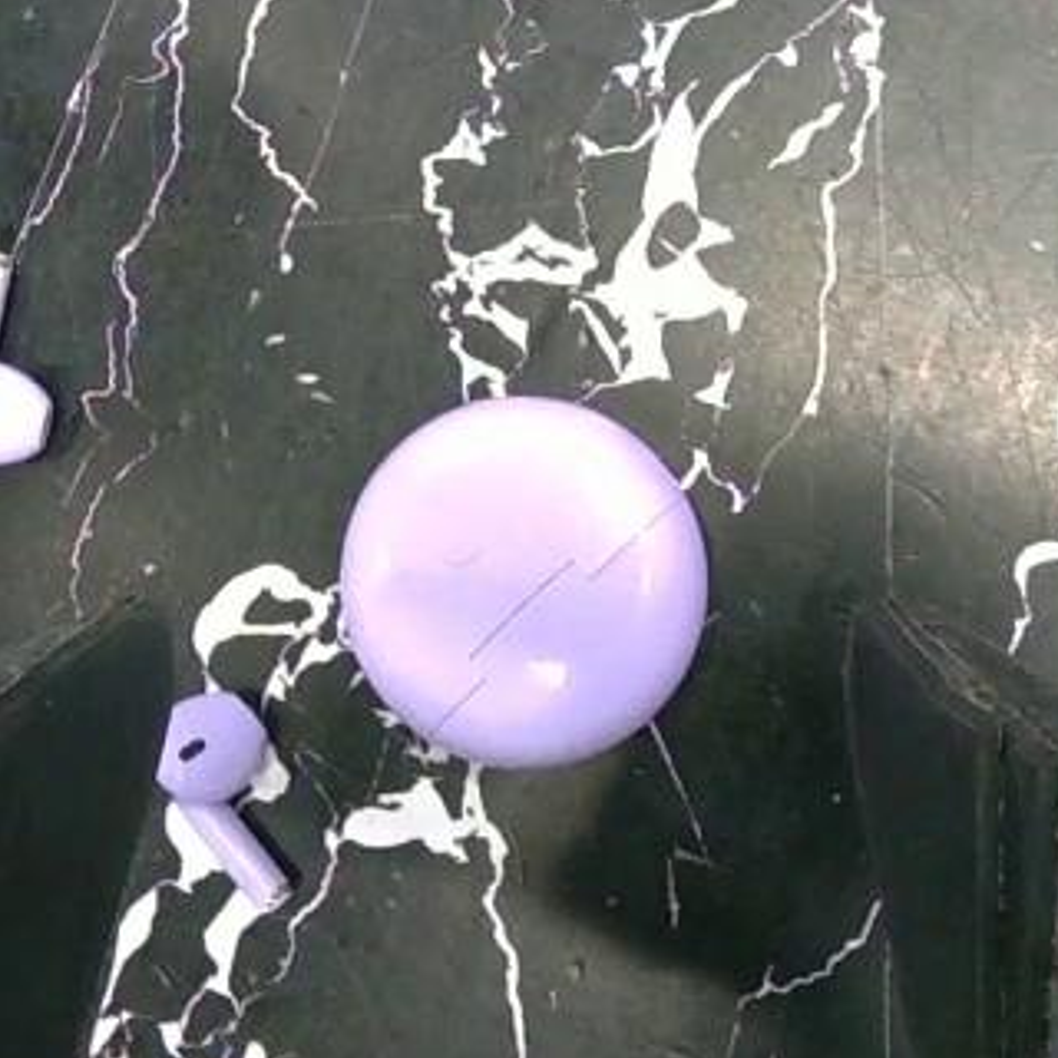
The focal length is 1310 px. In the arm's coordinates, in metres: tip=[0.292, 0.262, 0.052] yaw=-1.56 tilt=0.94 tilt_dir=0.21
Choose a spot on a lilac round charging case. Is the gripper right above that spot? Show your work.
Lilac round charging case: at (520, 560)
Spot straight below the gripper: (543, 611)
Error right in the picture ≈ -0.003 m
Error up in the picture ≈ 0.007 m
Picture right, in the arm's axes = (cos(yaw), sin(yaw)) = (cos(-1.56), sin(-1.56)) = (0.011, -1.000)
Picture up, in the arm's axes = (-sin(yaw), cos(yaw)) = (1.000, 0.011)
Move = error right × picture right + error up × picture up = -0.003 × (0.011, -1.000) + 0.007 × (1.000, 0.011) = (0.007, 0.003) m
New position = tip + move = (0.292, 0.262) + (0.007, 0.003) = (0.299, 0.265) m
Length of the move = √(0.007² + 0.003²) = 0.008 m
Lined up (within 0.02 m)? 0.008 < 0.02, so yes
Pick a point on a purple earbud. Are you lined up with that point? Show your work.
Purple earbud: at (213, 762)
Spot straight below the gripper: (543, 611)
Error right in the picture ≈ -0.051 m
Error up in the picture ≈ -0.022 m
Picture right, in the arm's axes = (cos(yaw), sin(yaw)) = (cos(-1.56), sin(-1.56)) = (0.011, -1.000)
Picture up, in the arm's axes = (-sin(yaw), cos(yaw)) = (1.000, 0.011)
Move = error right × picture right + error up × picture up = -0.051 × (0.011, -1.000) + (-0.022) × (1.000, 0.011) = (-0.023, 0.051) m
New position = tip + move = (0.292, 0.262) + (-0.023, 0.051) = (0.269, 0.313) m
Length of the move = √((-0.023)² + 0.051²) = 0.056 m
Lined up (within 0.02 m)? 0.056 ≥ 0.02, so no
